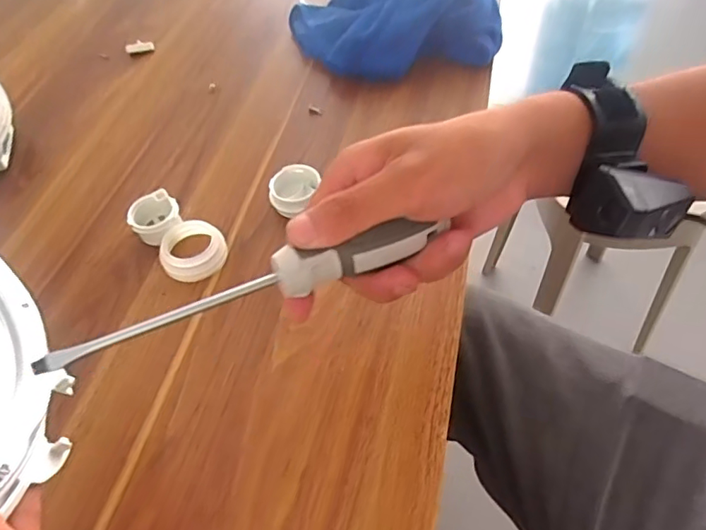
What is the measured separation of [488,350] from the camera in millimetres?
552

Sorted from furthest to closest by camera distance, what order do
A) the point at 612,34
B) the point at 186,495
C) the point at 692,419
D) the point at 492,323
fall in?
the point at 612,34 → the point at 492,323 → the point at 692,419 → the point at 186,495

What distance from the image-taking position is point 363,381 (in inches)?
13.34

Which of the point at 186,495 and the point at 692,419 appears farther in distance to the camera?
the point at 692,419

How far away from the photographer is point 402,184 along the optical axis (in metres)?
0.234

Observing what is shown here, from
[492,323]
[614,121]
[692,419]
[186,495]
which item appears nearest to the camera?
[614,121]

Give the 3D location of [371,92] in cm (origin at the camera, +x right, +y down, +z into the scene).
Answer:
(1.9, -16.7, 52.4)

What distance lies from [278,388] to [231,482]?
58 mm

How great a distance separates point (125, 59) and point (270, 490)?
1.539 ft

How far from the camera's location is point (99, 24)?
629mm

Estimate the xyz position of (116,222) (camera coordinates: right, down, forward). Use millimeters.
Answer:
(-182, -33, 438)

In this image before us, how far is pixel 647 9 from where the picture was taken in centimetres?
123.9

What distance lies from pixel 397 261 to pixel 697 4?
4.535ft

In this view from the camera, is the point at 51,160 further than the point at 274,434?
Yes

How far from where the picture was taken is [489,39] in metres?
0.520

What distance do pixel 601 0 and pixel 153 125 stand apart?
111.8cm

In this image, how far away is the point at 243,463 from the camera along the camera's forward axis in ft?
1.036

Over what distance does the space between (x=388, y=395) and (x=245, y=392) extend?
87mm

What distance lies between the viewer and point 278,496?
30.5cm

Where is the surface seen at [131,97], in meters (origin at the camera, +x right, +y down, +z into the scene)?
(-0.211, -0.161, 0.537)

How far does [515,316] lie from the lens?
1.851 feet

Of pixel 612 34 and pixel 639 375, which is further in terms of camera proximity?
pixel 612 34

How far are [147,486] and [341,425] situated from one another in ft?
0.362
